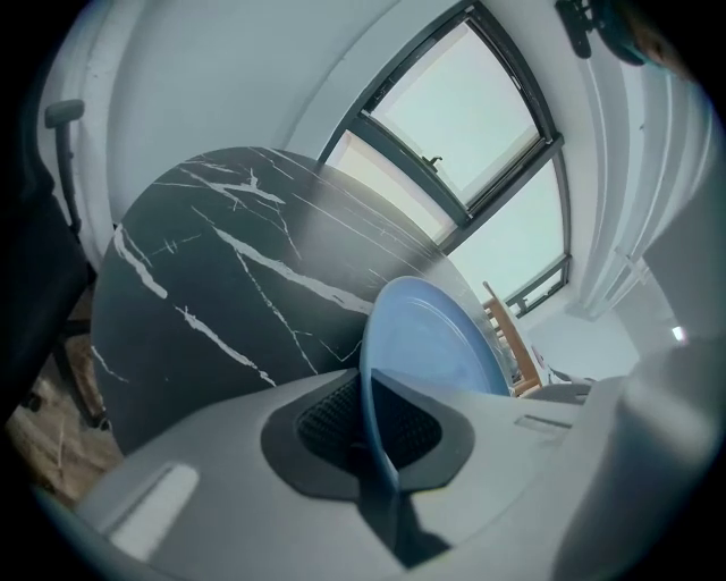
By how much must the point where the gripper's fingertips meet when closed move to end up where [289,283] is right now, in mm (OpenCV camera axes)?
(-64, -57, 18)

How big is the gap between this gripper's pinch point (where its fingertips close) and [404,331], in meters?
0.059

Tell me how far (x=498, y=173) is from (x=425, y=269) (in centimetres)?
103.6

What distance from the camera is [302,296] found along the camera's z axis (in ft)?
0.419

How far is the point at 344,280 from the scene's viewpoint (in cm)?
17.0

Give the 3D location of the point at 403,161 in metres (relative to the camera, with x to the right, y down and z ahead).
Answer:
(0.192, -0.590, 0.685)

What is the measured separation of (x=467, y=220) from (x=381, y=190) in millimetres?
586

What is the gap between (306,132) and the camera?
1.170ft

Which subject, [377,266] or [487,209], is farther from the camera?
[487,209]

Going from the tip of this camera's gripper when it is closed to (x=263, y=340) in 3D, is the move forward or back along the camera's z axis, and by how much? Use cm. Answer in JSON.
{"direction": "back", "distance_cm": 1.9}

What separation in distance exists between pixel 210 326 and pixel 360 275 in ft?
0.484

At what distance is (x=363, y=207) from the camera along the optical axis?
0.368m

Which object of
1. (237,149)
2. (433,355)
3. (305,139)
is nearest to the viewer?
(433,355)

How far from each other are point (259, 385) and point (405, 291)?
0.150m

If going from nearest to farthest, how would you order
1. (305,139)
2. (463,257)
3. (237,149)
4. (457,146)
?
(237,149) → (305,139) → (457,146) → (463,257)

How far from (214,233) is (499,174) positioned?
4.327 feet

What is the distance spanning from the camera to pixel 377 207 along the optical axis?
17.27 inches

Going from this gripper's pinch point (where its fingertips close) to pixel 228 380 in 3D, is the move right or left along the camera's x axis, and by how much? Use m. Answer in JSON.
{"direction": "left", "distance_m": 0.074}

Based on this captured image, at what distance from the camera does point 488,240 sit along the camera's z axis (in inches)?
43.06

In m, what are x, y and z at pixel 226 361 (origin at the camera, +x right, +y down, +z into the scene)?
(-0.070, 0.038, 0.071)

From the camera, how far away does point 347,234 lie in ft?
0.775

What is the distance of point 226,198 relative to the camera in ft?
0.443

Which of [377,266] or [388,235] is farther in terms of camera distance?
[388,235]

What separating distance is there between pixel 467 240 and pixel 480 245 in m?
0.157

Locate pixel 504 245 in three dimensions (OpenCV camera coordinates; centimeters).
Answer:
(117.0, -34.7, 115.5)

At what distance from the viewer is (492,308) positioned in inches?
37.98

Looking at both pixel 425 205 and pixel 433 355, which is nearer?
pixel 433 355
